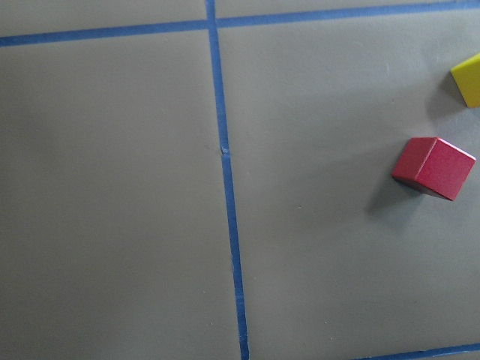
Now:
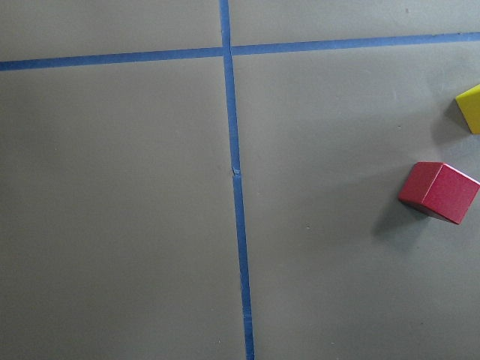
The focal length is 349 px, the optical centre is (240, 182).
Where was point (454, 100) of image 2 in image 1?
[449, 72]
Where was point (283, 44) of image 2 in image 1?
[271, 16]
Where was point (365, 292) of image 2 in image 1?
[358, 271]
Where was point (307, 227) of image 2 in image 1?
[299, 207]
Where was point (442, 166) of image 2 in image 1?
[437, 142]
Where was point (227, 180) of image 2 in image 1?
[215, 160]
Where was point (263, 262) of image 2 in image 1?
[254, 243]
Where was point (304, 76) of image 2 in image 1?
[293, 49]
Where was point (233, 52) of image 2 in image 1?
[218, 24]
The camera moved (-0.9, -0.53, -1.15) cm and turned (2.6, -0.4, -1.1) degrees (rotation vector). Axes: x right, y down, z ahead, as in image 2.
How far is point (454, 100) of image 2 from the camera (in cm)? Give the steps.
Match in image 1: (449, 72)
Lens distortion: small
Without the rotation = (449, 72) rotated by (-2.6, 0.4, 1.1) degrees = (452, 93)
Parallax in y = 93 − 100 = -7 px, too small to triangulate
Estimated depth ≈ 39.9 cm
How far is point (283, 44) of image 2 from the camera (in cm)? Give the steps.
Match in image 1: (271, 16)
Lens distortion: small
Without the rotation = (271, 16) rotated by (-2.6, 0.4, 1.1) degrees = (276, 36)
Parallax in y = 36 − 44 = -8 px, too small to triangulate
Estimated depth ≈ 38.6 cm
